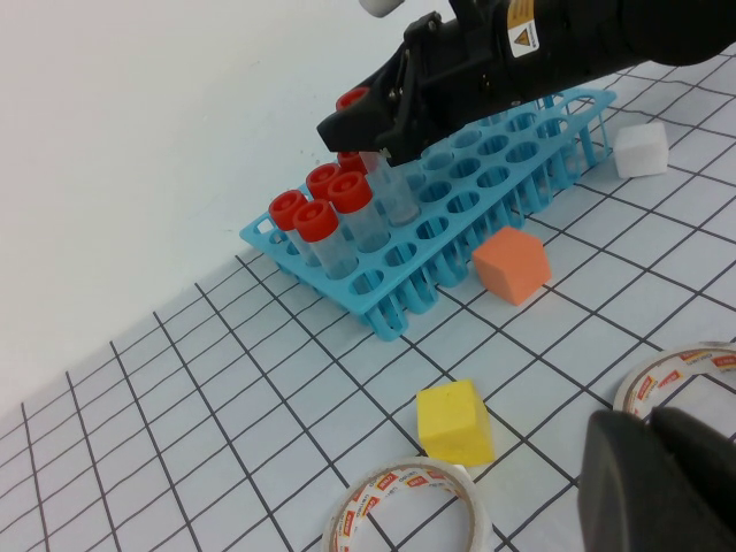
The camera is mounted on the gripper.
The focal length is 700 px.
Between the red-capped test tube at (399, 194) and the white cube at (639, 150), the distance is 7.3 inches.
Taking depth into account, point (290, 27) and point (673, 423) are 24.1 inches apart.
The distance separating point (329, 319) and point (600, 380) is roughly 9.1 inches.
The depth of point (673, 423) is 4.1 inches.
